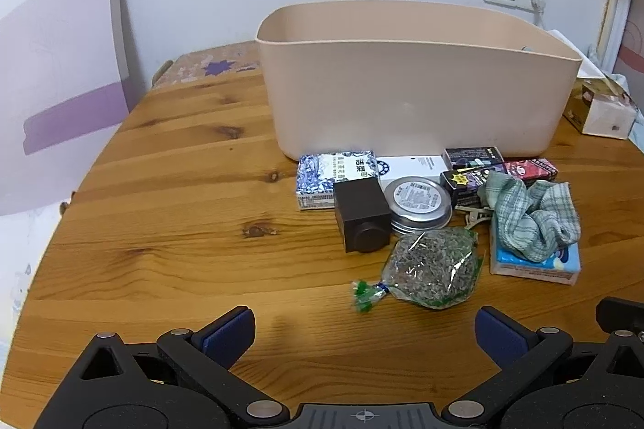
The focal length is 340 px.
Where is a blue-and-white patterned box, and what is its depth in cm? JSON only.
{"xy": [316, 174], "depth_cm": 26.2}
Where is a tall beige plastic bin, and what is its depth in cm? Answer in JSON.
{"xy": [388, 77], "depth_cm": 23.2}
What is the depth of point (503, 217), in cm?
20.3
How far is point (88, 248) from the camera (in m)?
0.235
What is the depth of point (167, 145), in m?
0.340
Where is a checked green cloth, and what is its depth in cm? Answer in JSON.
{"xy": [538, 222], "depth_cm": 20.1}
